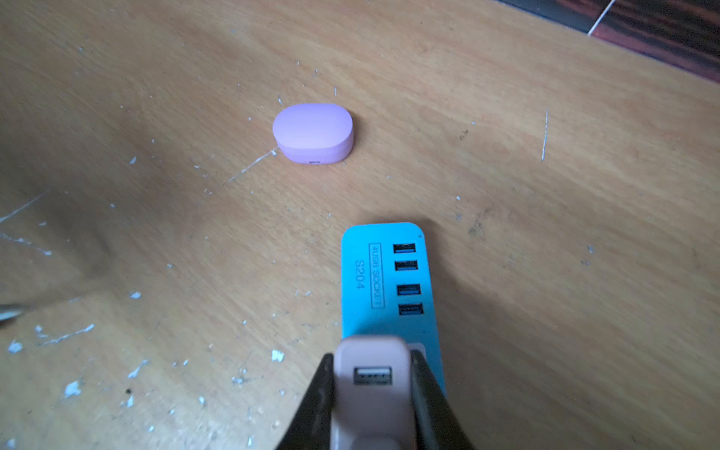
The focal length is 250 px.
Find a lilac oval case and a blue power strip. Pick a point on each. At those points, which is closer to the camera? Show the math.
Lilac oval case: pixel (313, 132), depth ≈ 18.4 cm
Blue power strip: pixel (388, 305), depth ≈ 12.9 cm
Comparison: 12.9 < 18.4
Answer: blue power strip
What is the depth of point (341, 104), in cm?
22.8
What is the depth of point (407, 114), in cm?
22.3
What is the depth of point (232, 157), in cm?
20.6
